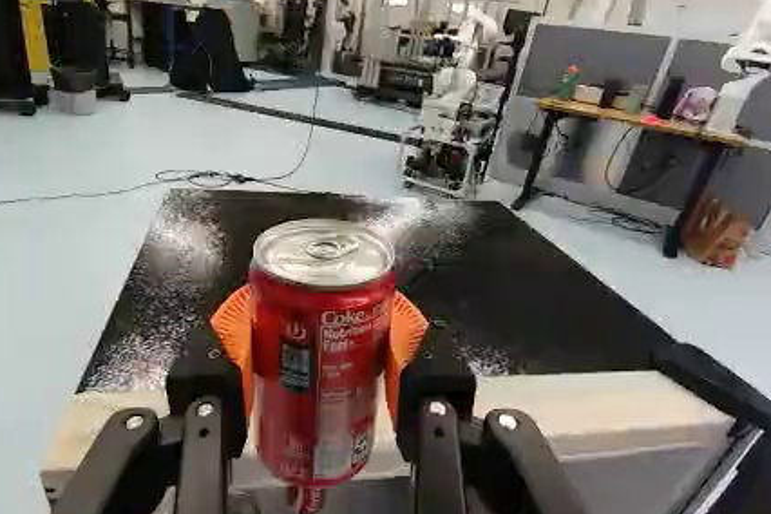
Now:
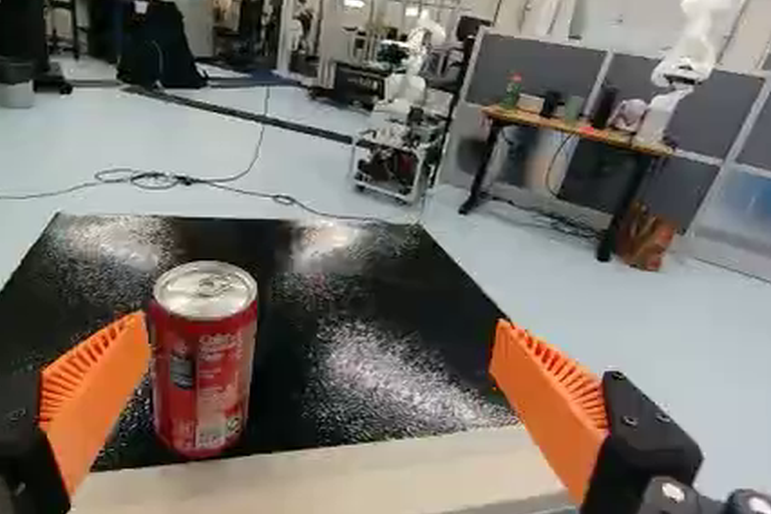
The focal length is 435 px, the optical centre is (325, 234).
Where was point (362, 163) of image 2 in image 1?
[411, 160]
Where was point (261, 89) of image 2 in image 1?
[306, 91]
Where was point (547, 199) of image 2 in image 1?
[606, 194]
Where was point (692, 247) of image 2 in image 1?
[768, 242]
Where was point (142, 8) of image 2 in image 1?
[192, 16]
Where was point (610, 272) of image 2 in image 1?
[680, 268]
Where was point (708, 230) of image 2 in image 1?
out of view
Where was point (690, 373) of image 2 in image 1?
[769, 373]
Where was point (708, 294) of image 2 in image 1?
out of view
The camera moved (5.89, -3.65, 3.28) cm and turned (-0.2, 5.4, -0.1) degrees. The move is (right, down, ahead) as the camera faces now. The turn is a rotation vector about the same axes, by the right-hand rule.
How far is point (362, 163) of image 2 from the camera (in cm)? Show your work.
Match in image 1: (411, 160)
Lens distortion: small
Corrected for the turn = (411, 160) rotated by (0.2, -5.4, 0.1) degrees = (369, 160)
Parallax in x = 369 − 362 = 7 px, too small to triangulate
Estimated depth ≈ 316.4 cm
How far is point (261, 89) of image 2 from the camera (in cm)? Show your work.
Match in image 1: (306, 91)
Lens distortion: small
Corrected for the turn = (306, 91) rotated by (0.2, -5.4, 0.1) degrees = (265, 88)
Parallax in x = 265 − 261 = 4 px, too small to triangulate
Estimated depth ≈ 646.3 cm
